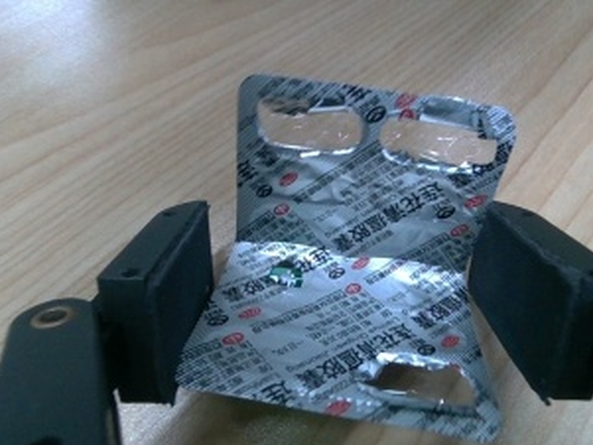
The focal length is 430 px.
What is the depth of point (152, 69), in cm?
13.6
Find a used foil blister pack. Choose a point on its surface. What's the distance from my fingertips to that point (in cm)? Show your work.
Where the fingertips would meet: pixel (353, 244), depth ≈ 11.2 cm
Used foil blister pack: pixel (333, 335), depth ≈ 8.3 cm
Ahead = object depth - fingertip depth = 8.3 - 11.2 = -2.9 cm
Right of the fingertips ≈ -0.6 cm
Down from the fingertips ≈ 1.7 cm
Total distance = √(ahead² + right² + down²) = √((-2.9)² + (-0.6)² + 1.7²) = 3.4 cm
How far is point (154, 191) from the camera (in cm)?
11.8
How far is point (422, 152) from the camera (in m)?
0.086
